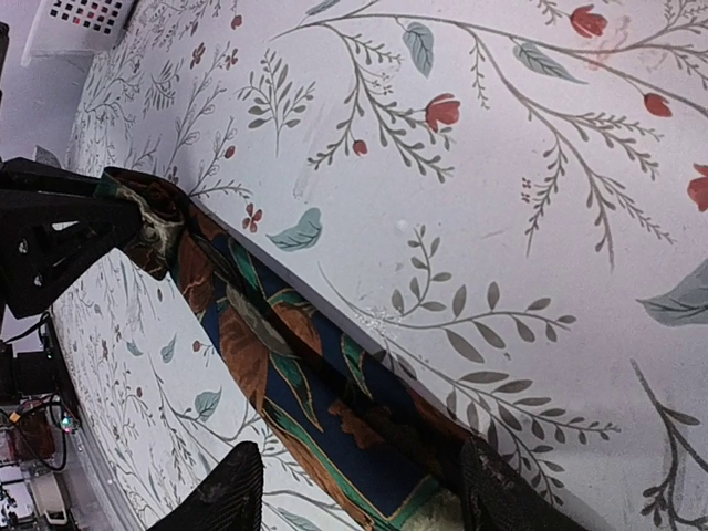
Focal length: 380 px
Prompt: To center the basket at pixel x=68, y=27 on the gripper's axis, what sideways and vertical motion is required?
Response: It's 29.1 cm left and 19.6 cm up in the gripper's frame.

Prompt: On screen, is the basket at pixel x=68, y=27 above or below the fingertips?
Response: In the image, the basket at pixel x=68, y=27 is above the fingertips.

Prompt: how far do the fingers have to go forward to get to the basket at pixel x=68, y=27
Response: 26.8 cm forward.

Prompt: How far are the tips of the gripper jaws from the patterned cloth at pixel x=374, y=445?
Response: That's about 1.2 cm.

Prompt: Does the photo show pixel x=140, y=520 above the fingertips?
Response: No.

